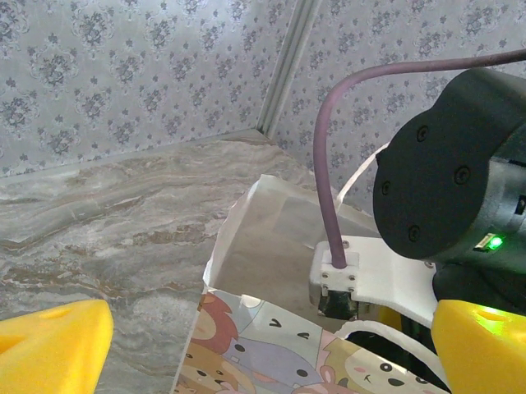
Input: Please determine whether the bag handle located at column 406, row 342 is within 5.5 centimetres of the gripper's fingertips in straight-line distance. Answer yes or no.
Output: No.
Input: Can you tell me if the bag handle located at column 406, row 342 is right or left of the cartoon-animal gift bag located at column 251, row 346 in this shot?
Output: Right.
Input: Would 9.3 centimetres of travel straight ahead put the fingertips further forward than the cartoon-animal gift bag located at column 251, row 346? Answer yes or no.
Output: Yes.
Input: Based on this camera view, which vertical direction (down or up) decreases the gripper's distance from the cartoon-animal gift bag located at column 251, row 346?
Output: Down.
